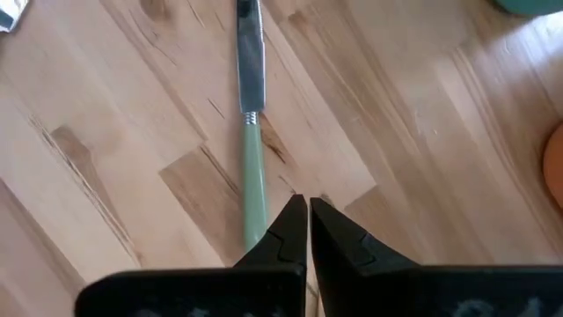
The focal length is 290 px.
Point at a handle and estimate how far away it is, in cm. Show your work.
Location: (255, 202)
Opposite edges: (244, 181), (265, 181)
Size in pixels = 265 - 244 = 21 px
True size ~ 1.6 cm
Distance from the camera = focal length * true size / size in pixels = 290 * 1.6 / 21 = 22.1 cm
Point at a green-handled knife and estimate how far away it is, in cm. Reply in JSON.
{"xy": [249, 16], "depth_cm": 20.5}
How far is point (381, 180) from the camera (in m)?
0.224
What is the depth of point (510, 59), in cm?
22.9
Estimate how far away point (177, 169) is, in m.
0.208
